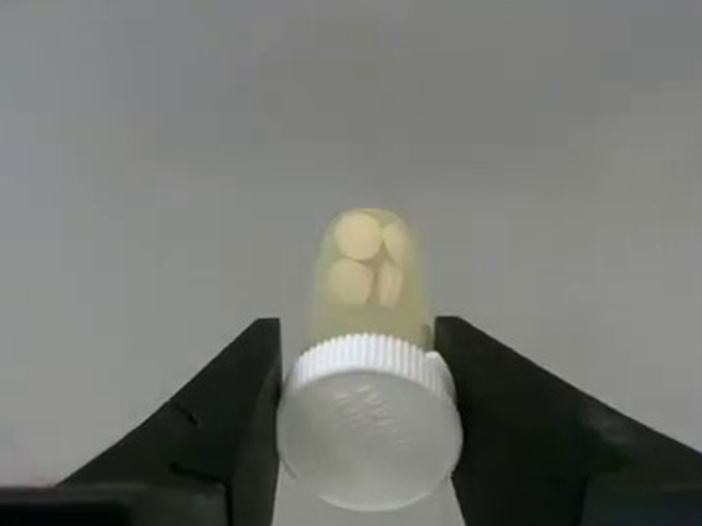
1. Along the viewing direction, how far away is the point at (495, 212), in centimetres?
Approximately 18.0 centimetres.
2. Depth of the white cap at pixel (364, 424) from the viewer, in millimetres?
Its depth is about 85 millimetres.
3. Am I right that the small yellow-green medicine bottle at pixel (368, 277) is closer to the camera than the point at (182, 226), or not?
Yes.
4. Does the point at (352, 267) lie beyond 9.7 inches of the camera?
No.
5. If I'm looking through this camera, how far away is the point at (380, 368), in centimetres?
About 8.3 centimetres.
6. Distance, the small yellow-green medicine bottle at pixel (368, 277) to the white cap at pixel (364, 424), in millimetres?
About 26 millimetres.
